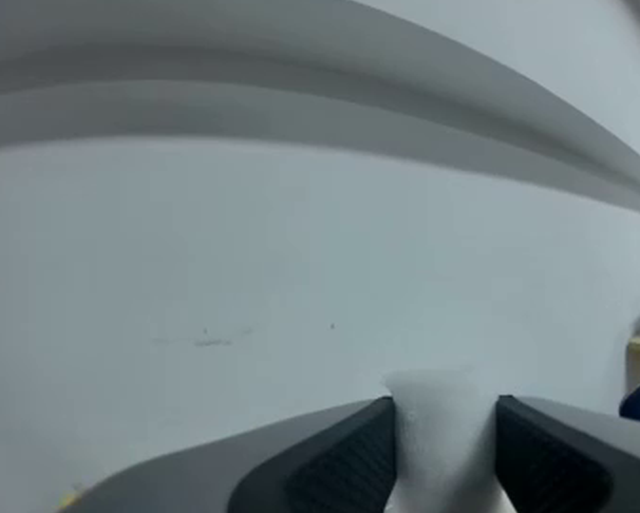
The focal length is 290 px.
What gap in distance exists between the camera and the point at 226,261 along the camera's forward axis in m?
0.426

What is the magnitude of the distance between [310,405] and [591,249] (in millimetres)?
925

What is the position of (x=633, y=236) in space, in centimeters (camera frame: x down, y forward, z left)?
(-9.9, 73.0, -129.9)

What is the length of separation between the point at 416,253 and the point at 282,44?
0.411m

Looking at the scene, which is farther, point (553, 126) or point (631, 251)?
point (631, 251)

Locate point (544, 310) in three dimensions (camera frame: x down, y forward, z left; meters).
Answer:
(0.144, 0.566, -0.555)

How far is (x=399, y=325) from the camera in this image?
0.478 meters

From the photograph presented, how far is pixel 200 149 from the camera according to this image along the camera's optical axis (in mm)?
421

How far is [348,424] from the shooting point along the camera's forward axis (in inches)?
3.13

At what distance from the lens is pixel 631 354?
0.705 meters

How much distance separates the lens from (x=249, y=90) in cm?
43.6

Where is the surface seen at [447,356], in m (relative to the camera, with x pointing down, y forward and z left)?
(0.197, 0.495, -0.233)

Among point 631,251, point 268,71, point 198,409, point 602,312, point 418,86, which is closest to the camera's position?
point 198,409

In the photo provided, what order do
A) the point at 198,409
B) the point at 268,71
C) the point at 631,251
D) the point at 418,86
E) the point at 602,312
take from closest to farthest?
the point at 198,409 → the point at 268,71 → the point at 418,86 → the point at 602,312 → the point at 631,251

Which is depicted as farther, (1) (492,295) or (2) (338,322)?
(1) (492,295)

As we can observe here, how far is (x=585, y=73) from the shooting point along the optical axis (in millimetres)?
446

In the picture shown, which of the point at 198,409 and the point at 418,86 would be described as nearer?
the point at 198,409

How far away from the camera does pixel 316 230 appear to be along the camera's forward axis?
45.4 centimetres

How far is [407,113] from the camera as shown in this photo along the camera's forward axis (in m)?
0.496

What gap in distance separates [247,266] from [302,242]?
0.285 feet

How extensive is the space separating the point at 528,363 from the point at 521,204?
40.9 cm

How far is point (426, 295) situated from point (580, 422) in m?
0.459

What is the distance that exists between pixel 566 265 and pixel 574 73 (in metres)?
0.528
